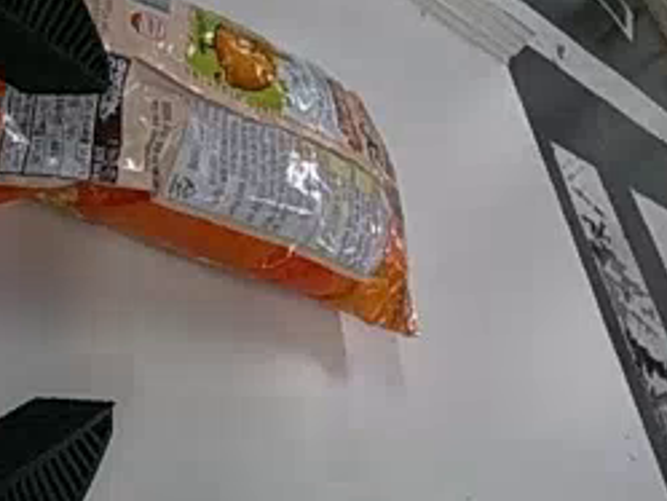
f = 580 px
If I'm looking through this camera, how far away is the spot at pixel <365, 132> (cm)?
That's 32.1 cm.
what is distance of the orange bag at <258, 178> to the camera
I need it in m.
That's 0.246 m.
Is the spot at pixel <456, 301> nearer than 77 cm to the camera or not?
Yep
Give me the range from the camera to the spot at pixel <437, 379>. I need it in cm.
About 34.6 cm from the camera.
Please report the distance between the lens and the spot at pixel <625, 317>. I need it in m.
The spot at pixel <625, 317> sits about 2.366 m away.
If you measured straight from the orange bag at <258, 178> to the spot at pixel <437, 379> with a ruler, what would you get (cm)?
~17.3 cm
